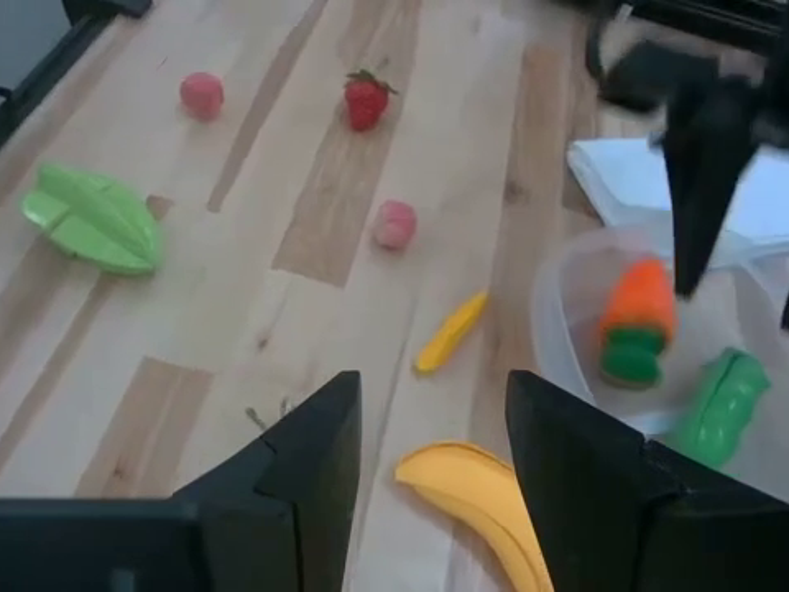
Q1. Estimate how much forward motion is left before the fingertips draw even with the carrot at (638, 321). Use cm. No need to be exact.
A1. 18 cm

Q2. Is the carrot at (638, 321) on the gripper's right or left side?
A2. right

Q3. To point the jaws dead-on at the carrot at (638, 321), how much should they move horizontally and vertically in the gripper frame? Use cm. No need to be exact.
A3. 13 cm to the right, 6 cm down

